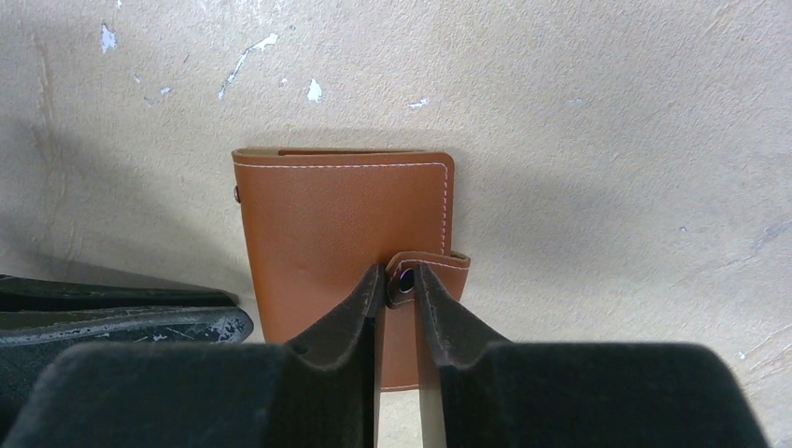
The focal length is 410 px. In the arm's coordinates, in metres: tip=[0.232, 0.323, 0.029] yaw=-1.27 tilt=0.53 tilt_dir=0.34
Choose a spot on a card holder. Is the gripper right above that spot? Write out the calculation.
Card holder: at (347, 209)
Spot straight below the gripper: (400, 263)
Offset right in the picture ≈ -0.020 m
Offset up in the picture ≈ 0.021 m
Picture right, in the arm's axes = (cos(yaw), sin(yaw)) = (cos(-1.27), sin(-1.27)) = (0.296, -0.955)
Picture up, in the arm's axes = (-sin(yaw), cos(yaw)) = (0.955, 0.296)
Move = offset right × picture right + offset up × picture up = -0.020 × (0.296, -0.955) + 0.021 × (0.955, 0.296) = (0.014, 0.025) m
Target = tip + move = (0.232, 0.323) + (0.014, 0.025) = (0.246, 0.348) m
Length of the move = √(0.014² + 0.025²) = 0.029 m
Lined up (within 0.02 m)? 0.029 ≥ 0.02, so no
